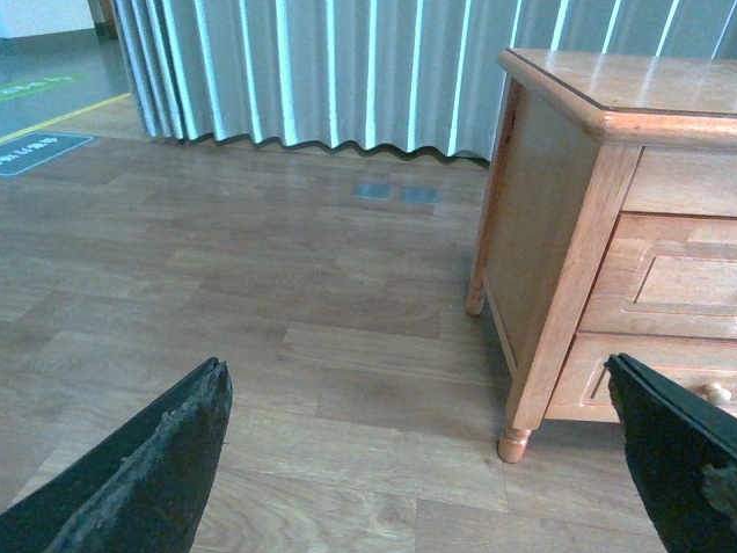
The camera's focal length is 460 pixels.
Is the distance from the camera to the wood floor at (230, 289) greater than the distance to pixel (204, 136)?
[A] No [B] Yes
A
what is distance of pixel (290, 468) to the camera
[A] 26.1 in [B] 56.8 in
A
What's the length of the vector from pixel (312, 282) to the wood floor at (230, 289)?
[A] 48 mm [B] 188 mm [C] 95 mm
B
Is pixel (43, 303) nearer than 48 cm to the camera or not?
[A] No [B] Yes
A
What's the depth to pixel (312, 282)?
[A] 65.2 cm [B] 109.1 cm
B
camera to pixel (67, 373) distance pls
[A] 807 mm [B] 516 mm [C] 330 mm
A
